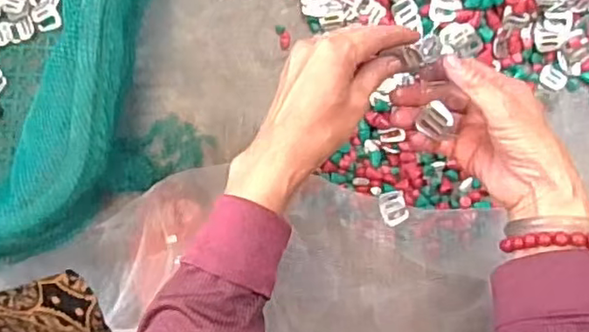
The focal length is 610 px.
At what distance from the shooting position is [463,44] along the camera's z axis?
2.040ft

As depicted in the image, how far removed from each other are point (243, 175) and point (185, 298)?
83mm

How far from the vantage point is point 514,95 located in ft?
1.37

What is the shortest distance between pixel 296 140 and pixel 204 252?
0.09 metres

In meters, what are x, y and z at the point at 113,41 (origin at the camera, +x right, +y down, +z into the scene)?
(-0.150, -0.103, 0.504)

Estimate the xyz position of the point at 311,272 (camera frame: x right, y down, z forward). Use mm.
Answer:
(16, 97, 557)

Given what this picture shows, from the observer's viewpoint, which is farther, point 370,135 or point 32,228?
point 370,135

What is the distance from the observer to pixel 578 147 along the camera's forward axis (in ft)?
2.04

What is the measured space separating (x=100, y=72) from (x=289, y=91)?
0.617 ft

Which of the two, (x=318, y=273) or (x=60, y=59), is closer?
(x=60, y=59)

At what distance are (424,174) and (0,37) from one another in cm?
48.5

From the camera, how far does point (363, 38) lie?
0.39 meters

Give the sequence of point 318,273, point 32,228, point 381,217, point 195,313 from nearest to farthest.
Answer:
point 195,313 → point 32,228 → point 318,273 → point 381,217

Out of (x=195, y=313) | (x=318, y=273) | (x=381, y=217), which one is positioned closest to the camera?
(x=195, y=313)

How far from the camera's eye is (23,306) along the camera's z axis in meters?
0.44

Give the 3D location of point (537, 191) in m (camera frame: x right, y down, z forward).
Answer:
(0.160, 0.017, 0.402)

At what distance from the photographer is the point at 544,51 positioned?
620 mm

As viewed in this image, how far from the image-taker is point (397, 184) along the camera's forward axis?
2.044 feet

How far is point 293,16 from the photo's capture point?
0.66m

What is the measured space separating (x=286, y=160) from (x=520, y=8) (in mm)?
362

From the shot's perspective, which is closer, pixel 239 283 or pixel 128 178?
pixel 239 283

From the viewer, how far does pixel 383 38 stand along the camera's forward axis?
406mm

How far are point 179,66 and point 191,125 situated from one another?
0.07 m
